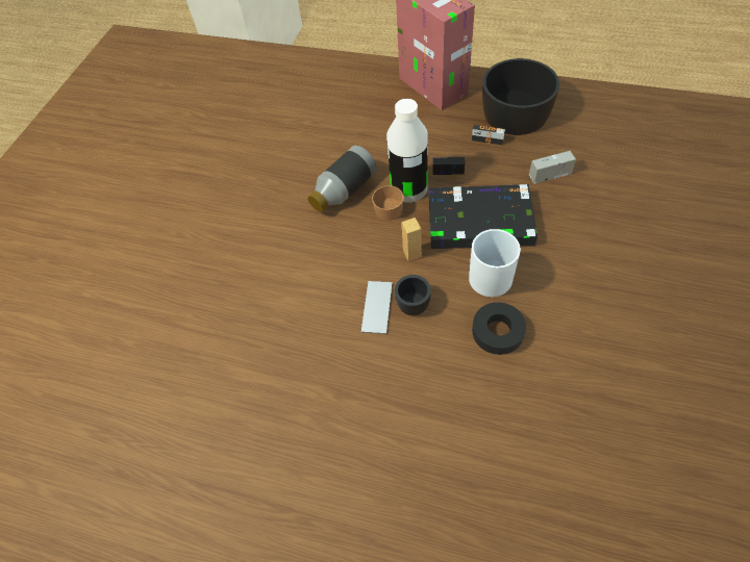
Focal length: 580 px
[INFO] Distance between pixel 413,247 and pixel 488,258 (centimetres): 11 centimetres
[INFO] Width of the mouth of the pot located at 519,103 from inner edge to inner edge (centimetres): 11 centimetres
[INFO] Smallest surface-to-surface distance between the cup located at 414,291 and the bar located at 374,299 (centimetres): 1 centimetre
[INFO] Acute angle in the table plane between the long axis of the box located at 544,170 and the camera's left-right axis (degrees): 16°
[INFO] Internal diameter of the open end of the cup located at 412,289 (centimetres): 4 centimetres
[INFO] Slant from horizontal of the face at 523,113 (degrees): 88°
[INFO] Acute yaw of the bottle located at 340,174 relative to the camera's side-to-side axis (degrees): 50°
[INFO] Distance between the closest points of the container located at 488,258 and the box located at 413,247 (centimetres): 7 centimetres
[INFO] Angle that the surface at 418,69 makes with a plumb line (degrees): 0°
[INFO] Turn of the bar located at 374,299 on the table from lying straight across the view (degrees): 83°
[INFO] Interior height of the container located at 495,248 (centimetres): 7 centimetres
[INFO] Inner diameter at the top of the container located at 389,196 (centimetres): 5 centimetres
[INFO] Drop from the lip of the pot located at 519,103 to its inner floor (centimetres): 6 centimetres
